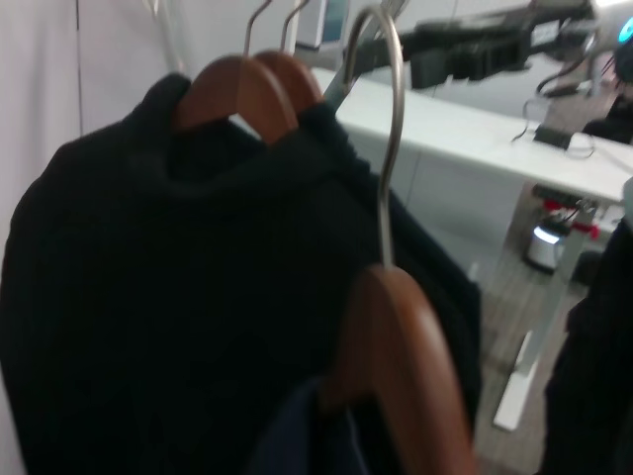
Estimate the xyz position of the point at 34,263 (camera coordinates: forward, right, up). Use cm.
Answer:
(57.8, -26.6, -1.8)

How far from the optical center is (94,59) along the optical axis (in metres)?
1.091

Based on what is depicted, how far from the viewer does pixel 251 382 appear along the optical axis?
47.6 cm

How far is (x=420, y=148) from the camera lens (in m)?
1.744

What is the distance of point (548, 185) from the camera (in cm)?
166.2

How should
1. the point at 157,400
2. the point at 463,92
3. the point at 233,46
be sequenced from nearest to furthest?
the point at 157,400
the point at 233,46
the point at 463,92

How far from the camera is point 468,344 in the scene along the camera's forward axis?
1.438 feet

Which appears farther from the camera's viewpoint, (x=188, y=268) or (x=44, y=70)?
(x=44, y=70)

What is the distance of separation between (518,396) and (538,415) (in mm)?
73

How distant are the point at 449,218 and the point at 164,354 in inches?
69.25

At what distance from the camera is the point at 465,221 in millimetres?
2134

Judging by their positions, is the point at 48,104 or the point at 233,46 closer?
the point at 233,46

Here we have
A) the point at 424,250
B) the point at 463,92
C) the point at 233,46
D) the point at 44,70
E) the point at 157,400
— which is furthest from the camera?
the point at 463,92

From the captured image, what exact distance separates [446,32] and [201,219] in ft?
0.733

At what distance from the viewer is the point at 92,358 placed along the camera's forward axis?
557 mm

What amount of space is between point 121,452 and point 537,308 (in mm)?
1927

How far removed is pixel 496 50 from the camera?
0.394 m

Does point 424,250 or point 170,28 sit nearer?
point 424,250

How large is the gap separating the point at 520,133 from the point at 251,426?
1689mm

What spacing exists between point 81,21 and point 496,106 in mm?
1738

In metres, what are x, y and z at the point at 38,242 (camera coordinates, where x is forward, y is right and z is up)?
(0.573, -0.260, 0.002)

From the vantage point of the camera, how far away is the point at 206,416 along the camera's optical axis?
506 millimetres

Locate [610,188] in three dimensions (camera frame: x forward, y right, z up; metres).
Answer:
(1.653, 0.798, 0.153)
